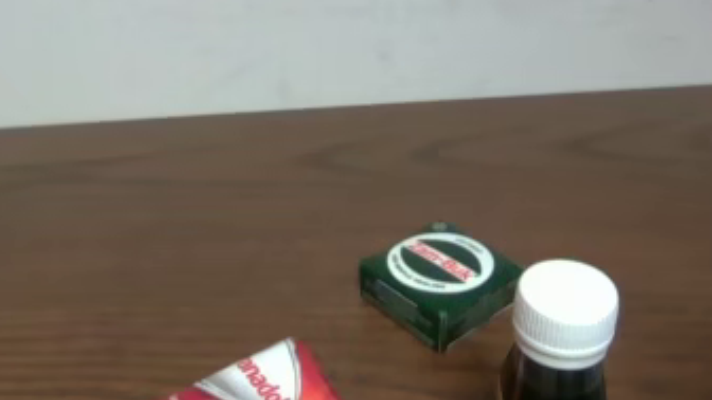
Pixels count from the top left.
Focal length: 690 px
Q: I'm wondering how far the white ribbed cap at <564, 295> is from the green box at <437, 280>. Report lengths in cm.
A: 15.0 cm
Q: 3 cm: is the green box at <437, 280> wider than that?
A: Yes
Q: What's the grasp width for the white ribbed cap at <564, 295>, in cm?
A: 2.9 cm
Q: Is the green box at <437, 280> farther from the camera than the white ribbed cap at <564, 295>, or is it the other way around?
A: The green box
